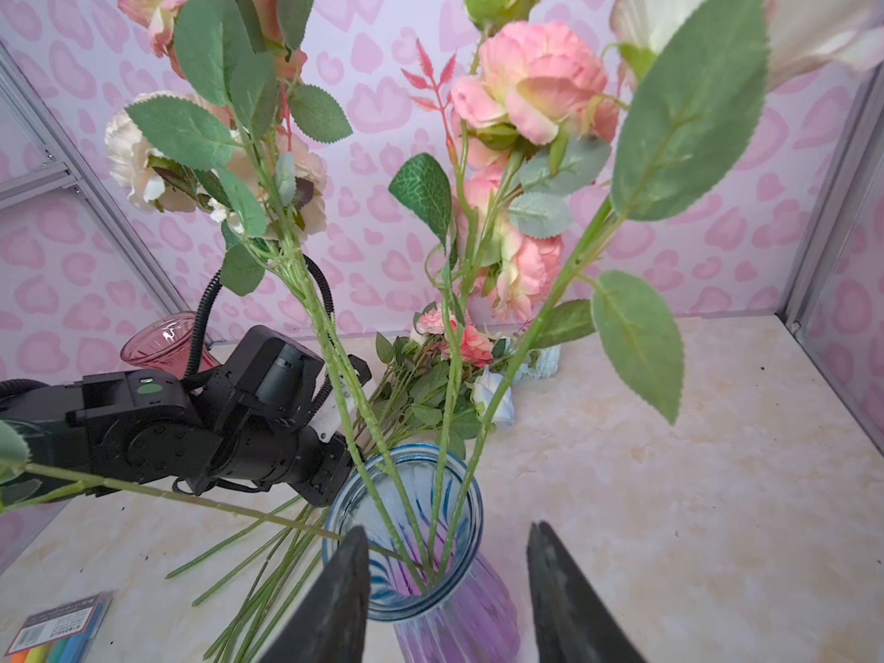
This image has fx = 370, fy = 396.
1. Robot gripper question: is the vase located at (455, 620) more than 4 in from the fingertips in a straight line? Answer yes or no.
yes
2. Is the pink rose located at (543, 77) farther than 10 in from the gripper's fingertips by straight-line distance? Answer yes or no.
no
